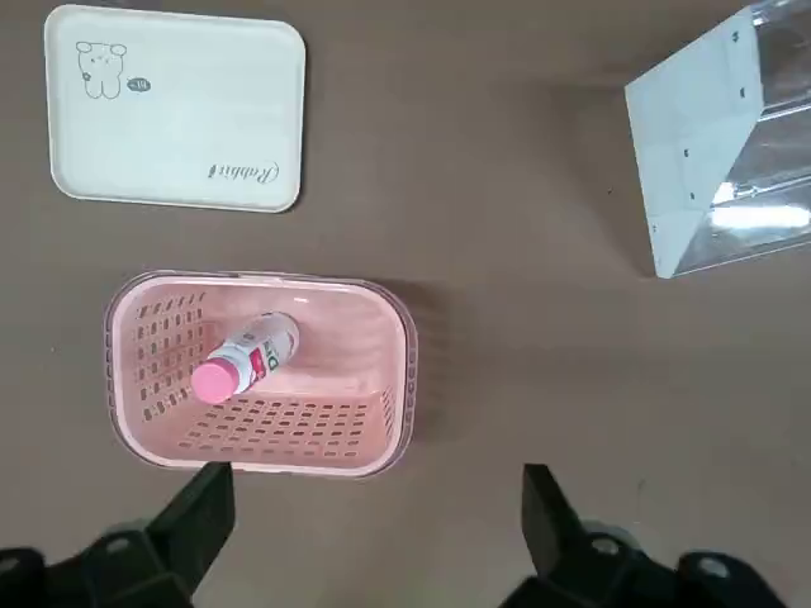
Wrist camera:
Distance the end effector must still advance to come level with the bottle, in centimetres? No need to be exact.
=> ~36 cm.
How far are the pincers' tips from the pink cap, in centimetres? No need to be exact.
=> ~32 cm.
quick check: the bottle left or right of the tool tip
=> Left.
